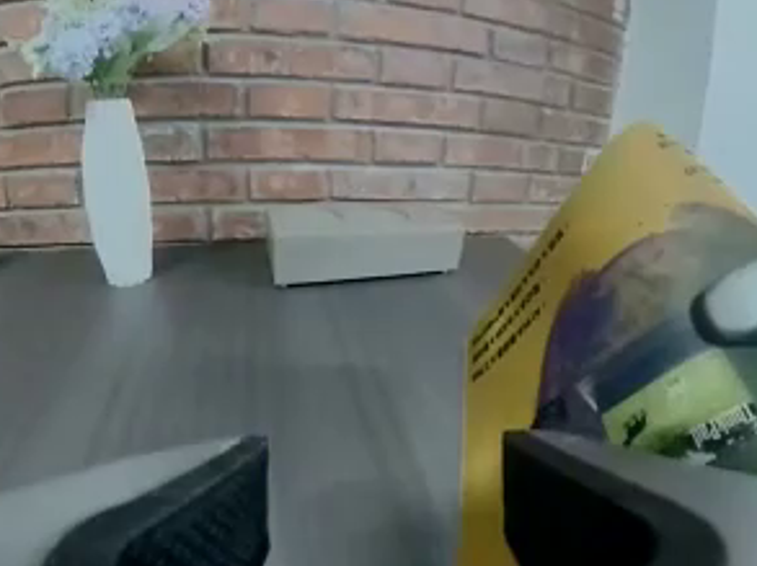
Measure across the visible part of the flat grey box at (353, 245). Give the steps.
Real size ≈ 24.7 cm
Endpoints: (267, 245), (463, 245)
Size in pixels = 463 − 267 = 196 px
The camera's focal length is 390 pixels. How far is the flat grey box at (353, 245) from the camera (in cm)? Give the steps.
Distance = focal length × real size ÷ size in pixels = 390 × 24.7 ÷ 196 = 49.1 cm
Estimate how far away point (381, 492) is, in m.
0.22
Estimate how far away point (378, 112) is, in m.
0.56
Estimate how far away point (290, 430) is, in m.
0.26
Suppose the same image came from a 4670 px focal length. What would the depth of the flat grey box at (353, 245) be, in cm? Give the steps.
Distance = focal length × real size ÷ size in pixels = 4670 × 24.7 ÷ 196 = 588.5 cm
